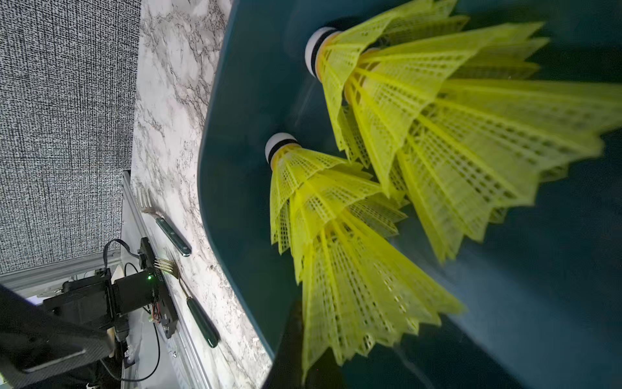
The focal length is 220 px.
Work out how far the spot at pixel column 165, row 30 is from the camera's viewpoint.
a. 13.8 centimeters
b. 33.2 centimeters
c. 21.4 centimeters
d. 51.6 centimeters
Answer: b
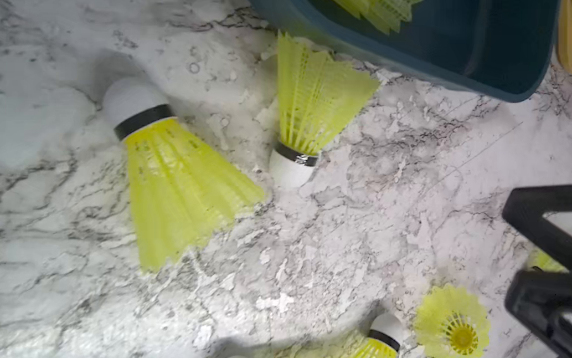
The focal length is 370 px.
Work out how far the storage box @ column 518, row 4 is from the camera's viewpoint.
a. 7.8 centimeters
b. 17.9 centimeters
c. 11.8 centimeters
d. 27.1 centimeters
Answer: d
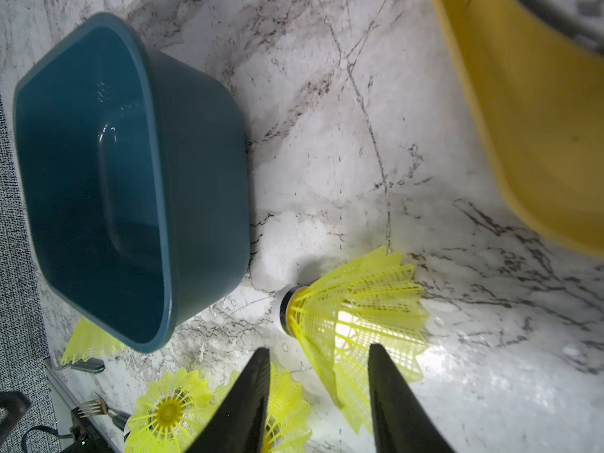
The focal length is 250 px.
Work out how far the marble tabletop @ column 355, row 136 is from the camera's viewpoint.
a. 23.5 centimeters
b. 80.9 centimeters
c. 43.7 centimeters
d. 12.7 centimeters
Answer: d
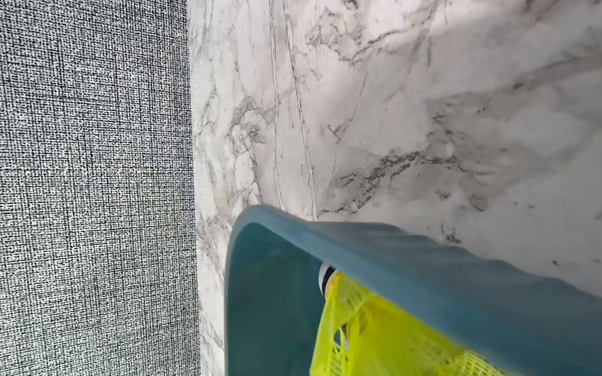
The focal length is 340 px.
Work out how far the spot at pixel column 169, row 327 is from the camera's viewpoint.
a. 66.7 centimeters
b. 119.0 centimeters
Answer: a
